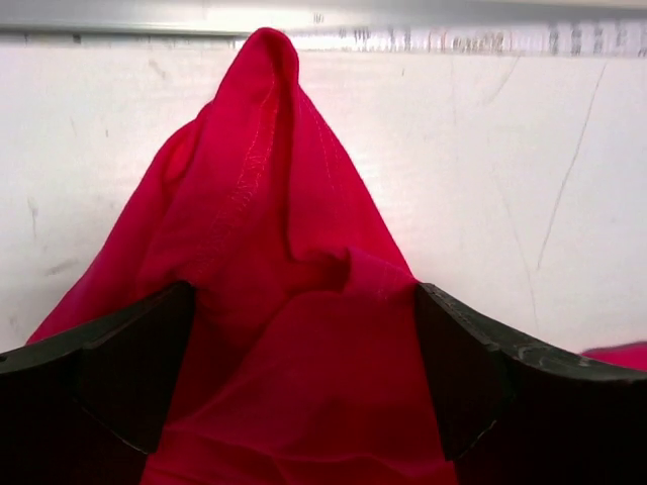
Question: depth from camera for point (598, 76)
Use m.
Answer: 0.186 metres.

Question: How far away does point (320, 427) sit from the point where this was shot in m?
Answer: The depth is 0.140 metres.

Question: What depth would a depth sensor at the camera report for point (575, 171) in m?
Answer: Point (575, 171) sits about 0.184 metres away.

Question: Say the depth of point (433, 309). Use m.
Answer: I'd estimate 0.123 metres.

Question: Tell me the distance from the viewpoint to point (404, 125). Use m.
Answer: 0.168 metres.

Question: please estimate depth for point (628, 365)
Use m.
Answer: Its depth is about 0.182 metres.

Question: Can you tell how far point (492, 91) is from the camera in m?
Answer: Approximately 0.176 metres.

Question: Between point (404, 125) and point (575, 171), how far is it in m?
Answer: Looks like 0.087 metres.

